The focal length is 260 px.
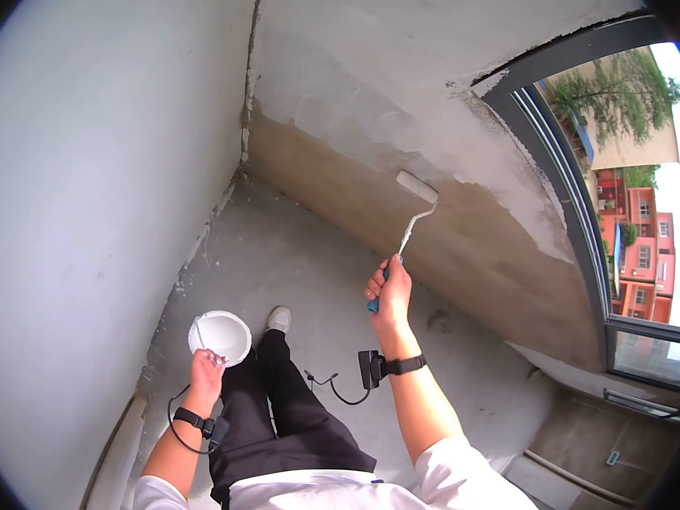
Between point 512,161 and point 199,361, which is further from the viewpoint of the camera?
point 199,361

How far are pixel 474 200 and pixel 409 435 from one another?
451 mm

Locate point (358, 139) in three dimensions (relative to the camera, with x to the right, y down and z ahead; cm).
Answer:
(4.0, -23.4, 49.3)

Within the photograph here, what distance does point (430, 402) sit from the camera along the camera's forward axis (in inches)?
13.65

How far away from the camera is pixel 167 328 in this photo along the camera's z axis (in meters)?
0.932

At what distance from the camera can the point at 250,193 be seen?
42.23 inches

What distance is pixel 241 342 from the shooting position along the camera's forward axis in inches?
28.09

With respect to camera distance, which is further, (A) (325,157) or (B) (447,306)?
(B) (447,306)

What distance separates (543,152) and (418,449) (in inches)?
19.19

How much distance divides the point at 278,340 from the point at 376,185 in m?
0.813

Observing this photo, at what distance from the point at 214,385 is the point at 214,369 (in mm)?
57

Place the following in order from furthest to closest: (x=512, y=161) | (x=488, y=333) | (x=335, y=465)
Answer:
(x=488, y=333)
(x=335, y=465)
(x=512, y=161)

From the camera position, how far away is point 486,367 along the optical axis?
5.165 ft

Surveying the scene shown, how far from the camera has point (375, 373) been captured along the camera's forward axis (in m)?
0.403

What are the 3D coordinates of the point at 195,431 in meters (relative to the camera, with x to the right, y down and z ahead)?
(-0.252, 0.315, 0.331)

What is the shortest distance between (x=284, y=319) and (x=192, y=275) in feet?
1.490

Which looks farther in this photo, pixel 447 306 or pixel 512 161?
pixel 447 306

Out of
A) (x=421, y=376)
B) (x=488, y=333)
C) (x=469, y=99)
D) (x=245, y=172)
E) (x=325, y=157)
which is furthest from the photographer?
(x=488, y=333)

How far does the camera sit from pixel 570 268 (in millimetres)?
437

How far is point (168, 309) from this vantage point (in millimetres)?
951

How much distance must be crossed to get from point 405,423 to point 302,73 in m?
0.608

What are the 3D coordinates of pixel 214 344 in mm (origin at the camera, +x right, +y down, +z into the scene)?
(-356, 257, 656)

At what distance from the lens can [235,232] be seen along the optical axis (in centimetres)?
106.9
